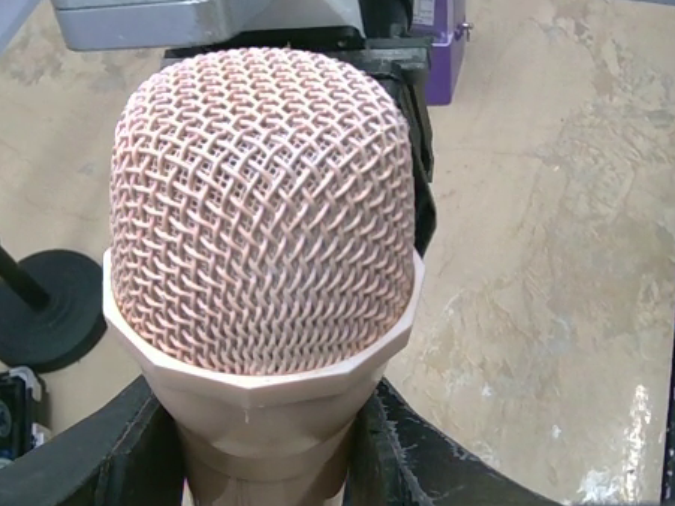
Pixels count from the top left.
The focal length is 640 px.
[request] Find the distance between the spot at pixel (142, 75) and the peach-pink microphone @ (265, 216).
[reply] About 64.3cm.
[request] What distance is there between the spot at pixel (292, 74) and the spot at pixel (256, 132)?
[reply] About 1.4cm.
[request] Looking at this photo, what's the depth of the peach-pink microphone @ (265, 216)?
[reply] About 7.8cm.
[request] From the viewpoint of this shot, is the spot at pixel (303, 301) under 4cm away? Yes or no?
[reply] No.
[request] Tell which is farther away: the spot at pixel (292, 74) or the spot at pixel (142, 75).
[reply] The spot at pixel (142, 75).
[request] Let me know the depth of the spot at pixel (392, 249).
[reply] About 8.9cm.
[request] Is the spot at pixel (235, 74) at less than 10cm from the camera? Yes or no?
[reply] Yes.
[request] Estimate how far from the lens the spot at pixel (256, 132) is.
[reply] About 7.9cm.
